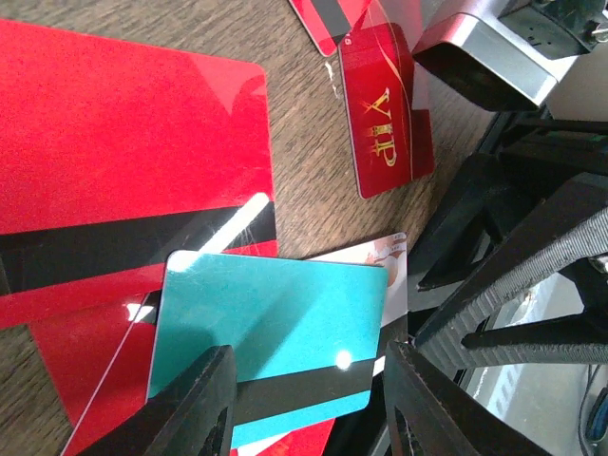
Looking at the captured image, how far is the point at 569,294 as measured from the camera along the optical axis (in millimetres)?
339

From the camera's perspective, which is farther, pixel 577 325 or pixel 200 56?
pixel 577 325

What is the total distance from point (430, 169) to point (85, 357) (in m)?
0.146

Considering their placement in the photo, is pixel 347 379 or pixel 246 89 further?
pixel 347 379

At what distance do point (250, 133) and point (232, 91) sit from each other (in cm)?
1.1

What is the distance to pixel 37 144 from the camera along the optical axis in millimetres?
68

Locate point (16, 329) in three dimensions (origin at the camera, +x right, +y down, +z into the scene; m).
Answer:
(-0.055, 0.018, 0.069)

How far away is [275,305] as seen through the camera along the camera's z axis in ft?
0.359

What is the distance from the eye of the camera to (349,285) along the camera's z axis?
0.129 meters

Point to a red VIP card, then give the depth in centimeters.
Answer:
(386, 123), 14.2 centimeters

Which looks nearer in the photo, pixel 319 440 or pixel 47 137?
pixel 47 137

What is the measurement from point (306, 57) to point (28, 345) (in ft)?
0.330

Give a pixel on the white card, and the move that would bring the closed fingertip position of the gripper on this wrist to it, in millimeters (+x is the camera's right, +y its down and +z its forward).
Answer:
(386, 250), offset (30, -27, 52)

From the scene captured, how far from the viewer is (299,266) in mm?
114

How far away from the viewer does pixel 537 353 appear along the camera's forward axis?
12.7 cm

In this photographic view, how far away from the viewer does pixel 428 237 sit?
0.163 meters

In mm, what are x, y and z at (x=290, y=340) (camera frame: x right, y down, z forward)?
(-5, 34, 114)

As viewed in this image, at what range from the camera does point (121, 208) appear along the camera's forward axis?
0.260ft

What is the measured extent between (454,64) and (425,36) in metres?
0.017

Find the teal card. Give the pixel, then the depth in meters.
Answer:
[275, 323], 0.110 meters
